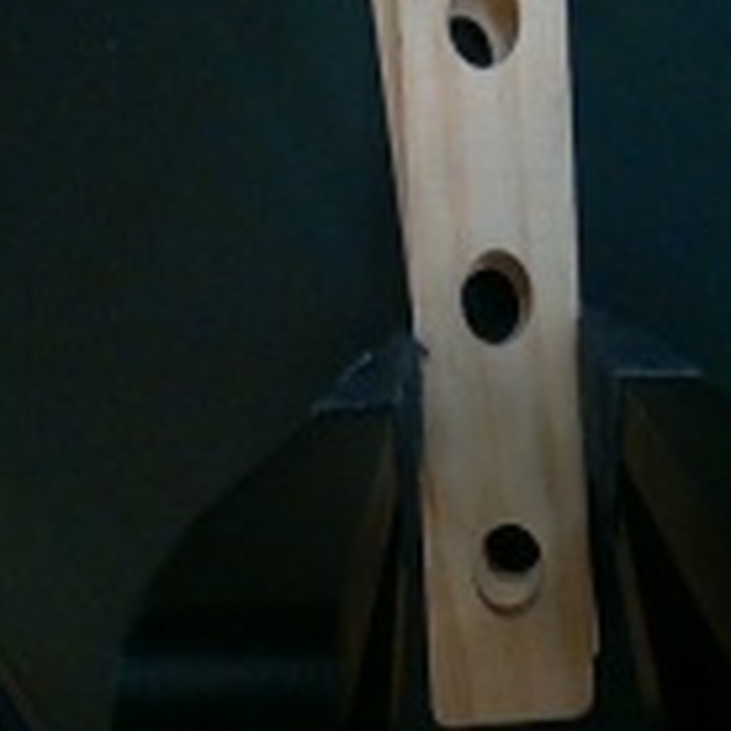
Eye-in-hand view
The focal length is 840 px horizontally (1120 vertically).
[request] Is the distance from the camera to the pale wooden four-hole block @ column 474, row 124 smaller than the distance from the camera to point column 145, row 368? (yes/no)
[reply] Yes.
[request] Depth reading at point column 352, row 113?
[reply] 6.2 in.
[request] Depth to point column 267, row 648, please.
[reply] 3.0 in.
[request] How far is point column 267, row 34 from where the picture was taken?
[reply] 6.2 in.
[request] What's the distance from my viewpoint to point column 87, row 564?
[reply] 7.1 in.
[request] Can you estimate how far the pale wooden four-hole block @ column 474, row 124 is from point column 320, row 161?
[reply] 1.5 in.
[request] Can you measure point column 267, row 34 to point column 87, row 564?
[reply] 3.5 in.
